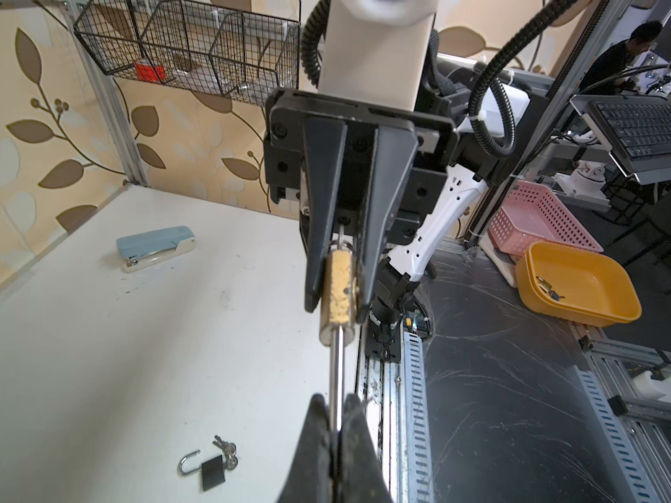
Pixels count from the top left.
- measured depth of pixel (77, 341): 50.0 centimetres
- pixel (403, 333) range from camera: 59.5 centimetres
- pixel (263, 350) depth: 53.2 centimetres
